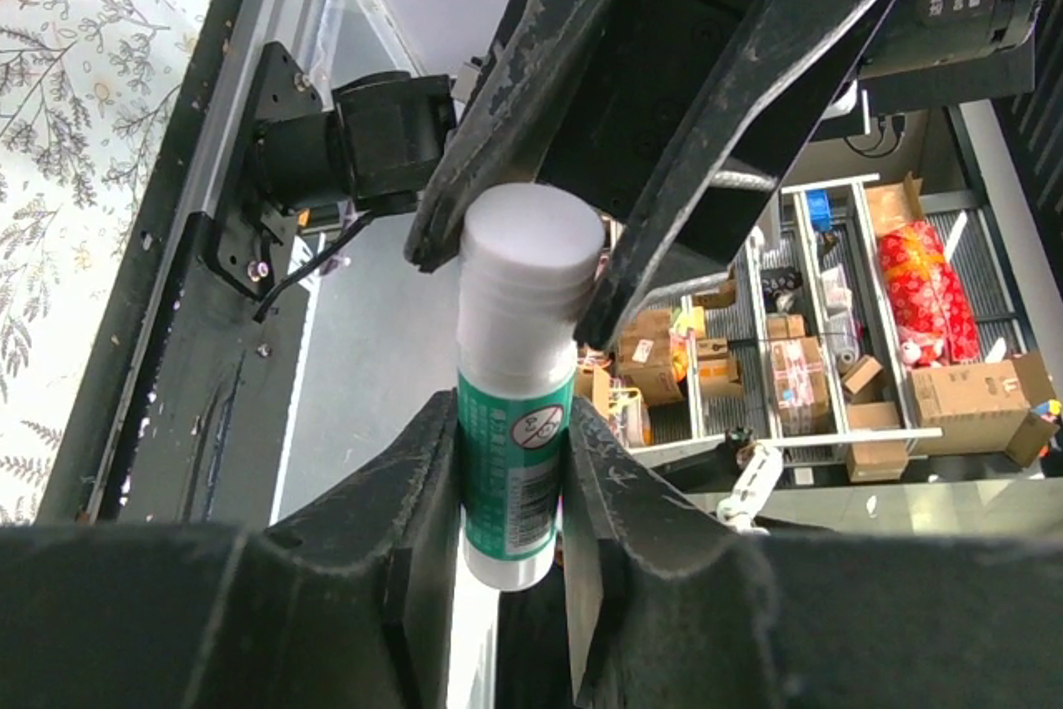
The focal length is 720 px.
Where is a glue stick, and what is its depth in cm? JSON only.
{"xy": [534, 235], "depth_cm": 9.9}
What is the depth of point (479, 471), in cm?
12.5
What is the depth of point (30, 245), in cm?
33.4
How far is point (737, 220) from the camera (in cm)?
15.7
